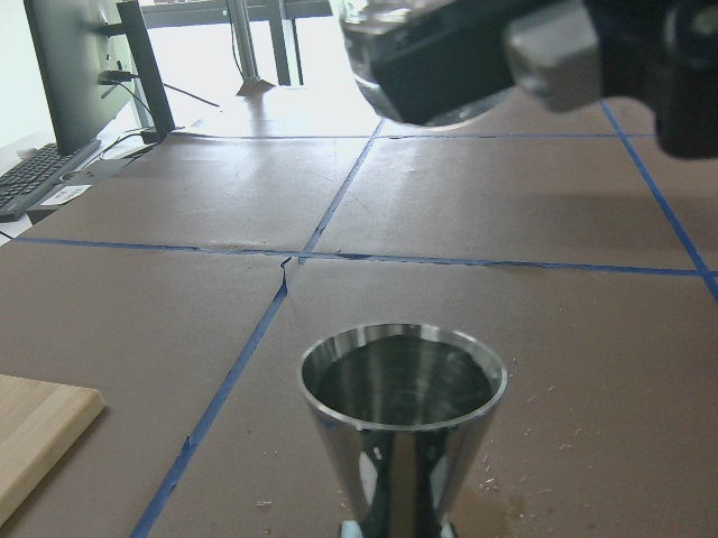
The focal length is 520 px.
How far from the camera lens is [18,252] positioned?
25.23 inches

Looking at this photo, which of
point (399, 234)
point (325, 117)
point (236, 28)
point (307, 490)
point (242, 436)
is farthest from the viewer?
point (236, 28)

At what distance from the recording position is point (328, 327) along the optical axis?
469mm

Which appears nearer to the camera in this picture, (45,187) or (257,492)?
(257,492)

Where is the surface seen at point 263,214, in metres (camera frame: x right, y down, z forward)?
(-0.126, -0.075, 0.679)

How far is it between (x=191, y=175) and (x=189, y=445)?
0.551 m

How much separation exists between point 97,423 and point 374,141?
2.111 ft

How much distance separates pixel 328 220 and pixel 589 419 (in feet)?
1.284

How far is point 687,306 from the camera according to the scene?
45.4 cm

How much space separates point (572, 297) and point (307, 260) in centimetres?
27.1

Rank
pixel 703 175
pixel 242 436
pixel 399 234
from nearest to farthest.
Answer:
pixel 242 436, pixel 399 234, pixel 703 175

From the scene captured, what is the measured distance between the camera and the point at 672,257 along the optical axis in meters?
0.520

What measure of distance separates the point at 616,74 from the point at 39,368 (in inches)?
19.51

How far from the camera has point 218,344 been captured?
460 millimetres

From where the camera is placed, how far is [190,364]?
440 millimetres

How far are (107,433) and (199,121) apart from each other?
2.741 feet

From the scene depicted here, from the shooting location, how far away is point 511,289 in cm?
49.6

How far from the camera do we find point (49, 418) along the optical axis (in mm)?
373

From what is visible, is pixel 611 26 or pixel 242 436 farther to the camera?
pixel 242 436

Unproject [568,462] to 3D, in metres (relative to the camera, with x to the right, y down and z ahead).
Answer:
(0.133, 0.121, 0.332)

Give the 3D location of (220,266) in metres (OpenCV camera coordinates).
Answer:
(-0.153, -0.007, 0.576)

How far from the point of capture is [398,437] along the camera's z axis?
0.152m

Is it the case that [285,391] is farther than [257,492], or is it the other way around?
[285,391]
